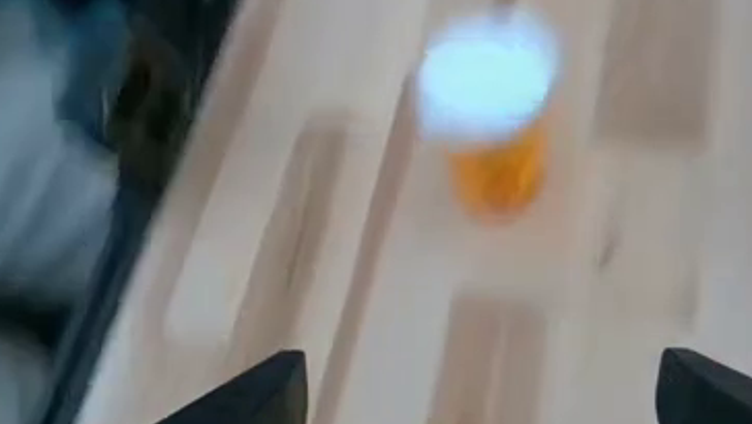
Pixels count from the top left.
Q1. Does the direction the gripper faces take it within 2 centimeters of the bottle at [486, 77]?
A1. no

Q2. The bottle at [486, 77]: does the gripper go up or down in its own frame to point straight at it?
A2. up

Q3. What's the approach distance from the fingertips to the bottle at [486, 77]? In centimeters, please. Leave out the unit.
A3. 13.6

